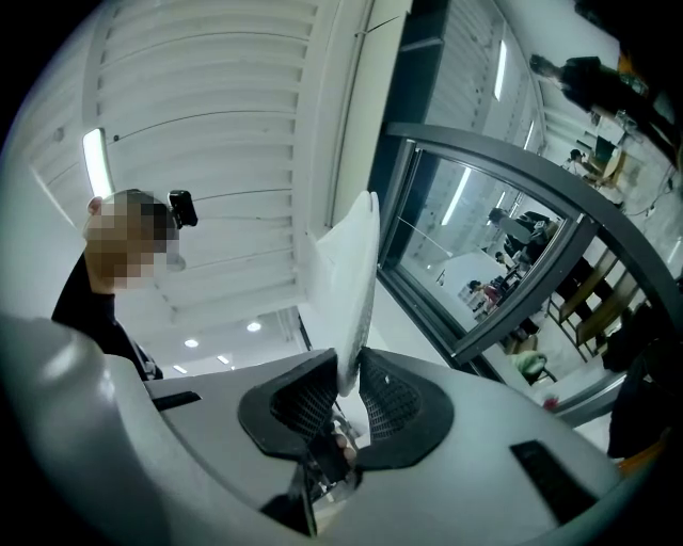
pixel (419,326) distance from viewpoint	34 inches
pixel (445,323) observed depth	33 inches
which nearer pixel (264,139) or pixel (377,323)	pixel (377,323)
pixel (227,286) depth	73 inches
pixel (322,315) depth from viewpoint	68 inches
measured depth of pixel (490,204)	22 inches
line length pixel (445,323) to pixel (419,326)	6 inches
